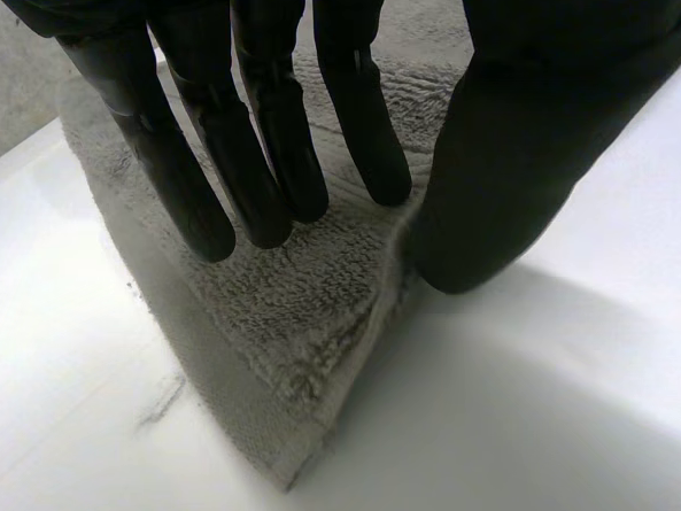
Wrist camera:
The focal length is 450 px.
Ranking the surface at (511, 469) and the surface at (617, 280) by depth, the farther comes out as the surface at (617, 280).
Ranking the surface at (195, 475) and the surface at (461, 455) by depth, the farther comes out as the surface at (195, 475).
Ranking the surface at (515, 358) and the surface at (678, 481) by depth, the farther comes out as the surface at (515, 358).
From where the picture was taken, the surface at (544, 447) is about 158 millimetres away.
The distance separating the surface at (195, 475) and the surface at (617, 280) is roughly 198 millimetres.
